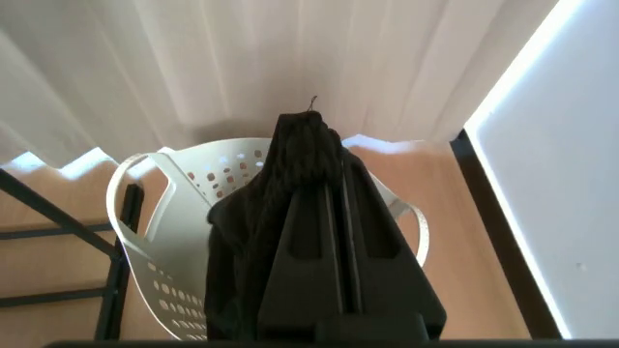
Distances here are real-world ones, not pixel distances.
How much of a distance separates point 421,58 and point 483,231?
0.506 meters

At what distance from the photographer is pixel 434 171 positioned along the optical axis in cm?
95.8

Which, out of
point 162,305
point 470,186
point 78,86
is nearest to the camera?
point 162,305

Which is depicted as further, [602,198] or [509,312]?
[509,312]

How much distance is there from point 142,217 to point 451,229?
0.842m

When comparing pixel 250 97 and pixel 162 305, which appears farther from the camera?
pixel 250 97

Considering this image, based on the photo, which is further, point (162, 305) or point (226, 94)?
point (226, 94)

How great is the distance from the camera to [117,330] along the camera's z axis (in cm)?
67.7

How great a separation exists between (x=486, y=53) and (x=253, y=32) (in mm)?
523

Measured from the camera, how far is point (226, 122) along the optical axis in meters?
0.853

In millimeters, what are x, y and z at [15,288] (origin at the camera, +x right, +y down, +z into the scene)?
(-686, 263, 713)

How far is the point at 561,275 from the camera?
639mm

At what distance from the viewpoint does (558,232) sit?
2.111ft

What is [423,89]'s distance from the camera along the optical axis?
2.587ft

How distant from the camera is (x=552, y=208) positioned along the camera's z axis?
25.87 inches

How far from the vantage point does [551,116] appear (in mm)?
649

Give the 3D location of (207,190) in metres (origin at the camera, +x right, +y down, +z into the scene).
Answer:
(-0.211, 0.031, 0.646)

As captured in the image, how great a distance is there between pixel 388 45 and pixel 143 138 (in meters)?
0.697

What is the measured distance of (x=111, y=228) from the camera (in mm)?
799

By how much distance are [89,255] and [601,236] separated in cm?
110.2

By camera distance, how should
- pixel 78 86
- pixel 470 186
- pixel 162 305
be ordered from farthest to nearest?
pixel 470 186
pixel 78 86
pixel 162 305

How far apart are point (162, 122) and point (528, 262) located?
0.978 metres

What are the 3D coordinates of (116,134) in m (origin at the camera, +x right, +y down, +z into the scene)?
(-0.510, -0.109, 0.815)
